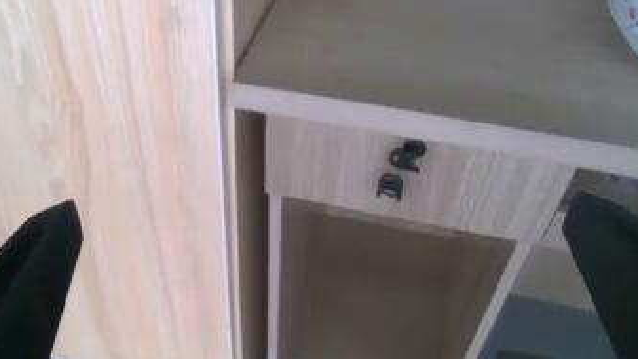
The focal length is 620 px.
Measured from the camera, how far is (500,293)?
73.7cm

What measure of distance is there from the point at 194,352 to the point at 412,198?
0.435 meters

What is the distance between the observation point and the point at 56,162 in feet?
2.220

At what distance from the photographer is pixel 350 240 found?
1.163m

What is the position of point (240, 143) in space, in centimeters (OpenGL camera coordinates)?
(-8.3, 3.6, -64.2)

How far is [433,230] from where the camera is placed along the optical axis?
118.4cm

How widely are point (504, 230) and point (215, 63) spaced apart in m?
0.334

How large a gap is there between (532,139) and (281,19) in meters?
0.275

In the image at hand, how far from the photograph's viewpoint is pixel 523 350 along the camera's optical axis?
1.175 m

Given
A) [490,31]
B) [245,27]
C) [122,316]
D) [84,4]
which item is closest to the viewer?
[84,4]

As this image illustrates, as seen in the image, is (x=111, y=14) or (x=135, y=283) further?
(x=135, y=283)

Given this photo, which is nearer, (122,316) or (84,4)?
(84,4)

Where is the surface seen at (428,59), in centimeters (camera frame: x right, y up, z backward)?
(10.2, 11.3, -62.4)

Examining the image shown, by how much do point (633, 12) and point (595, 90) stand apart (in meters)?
0.071

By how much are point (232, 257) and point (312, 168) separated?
0.173 meters

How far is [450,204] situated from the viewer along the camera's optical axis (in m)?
0.639

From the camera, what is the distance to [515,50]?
0.648 metres

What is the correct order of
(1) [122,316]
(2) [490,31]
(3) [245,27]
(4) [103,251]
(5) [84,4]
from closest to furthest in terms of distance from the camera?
1. (5) [84,4]
2. (3) [245,27]
3. (2) [490,31]
4. (4) [103,251]
5. (1) [122,316]

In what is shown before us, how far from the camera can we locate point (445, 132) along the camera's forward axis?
567mm

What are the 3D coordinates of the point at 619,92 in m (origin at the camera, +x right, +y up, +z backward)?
(0.275, 0.078, -0.610)

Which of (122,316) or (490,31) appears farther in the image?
(122,316)

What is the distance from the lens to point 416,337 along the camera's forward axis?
1.038 m

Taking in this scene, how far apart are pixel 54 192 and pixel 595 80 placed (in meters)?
0.585
